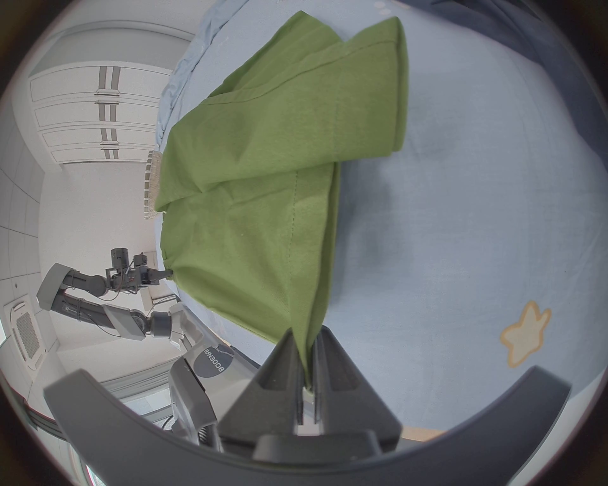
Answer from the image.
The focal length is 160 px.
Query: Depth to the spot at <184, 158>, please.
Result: 15.6 centimeters.
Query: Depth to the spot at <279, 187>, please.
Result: 10.8 centimeters.
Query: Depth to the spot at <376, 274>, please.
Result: 8.4 centimeters.
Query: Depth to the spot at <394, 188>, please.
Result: 7.4 centimeters.
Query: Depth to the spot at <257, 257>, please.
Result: 12.3 centimeters.
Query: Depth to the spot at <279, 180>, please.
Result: 10.8 centimeters.
